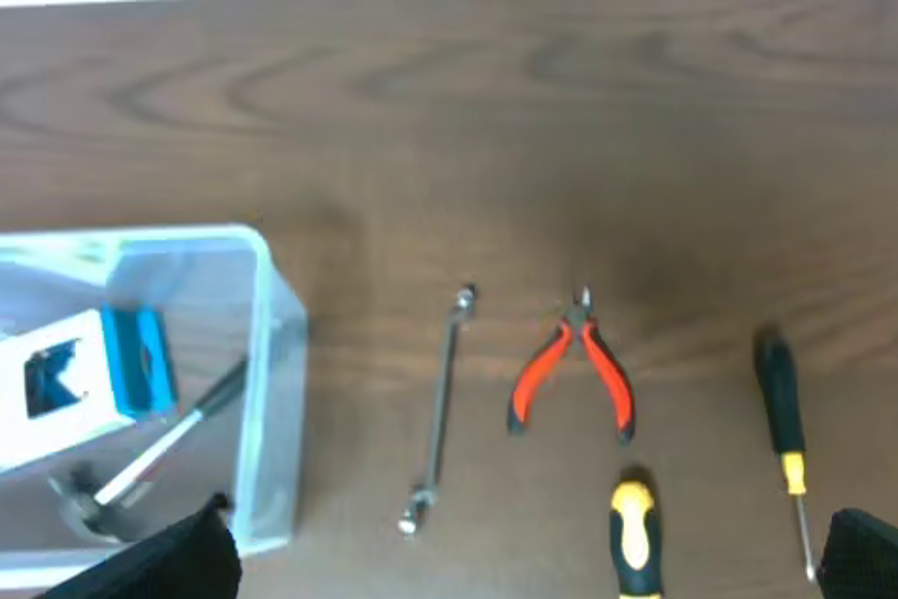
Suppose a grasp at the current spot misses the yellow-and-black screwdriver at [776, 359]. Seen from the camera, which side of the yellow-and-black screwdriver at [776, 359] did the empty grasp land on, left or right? Left.
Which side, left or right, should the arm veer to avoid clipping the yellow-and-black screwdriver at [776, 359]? Left.
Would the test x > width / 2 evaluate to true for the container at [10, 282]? No.
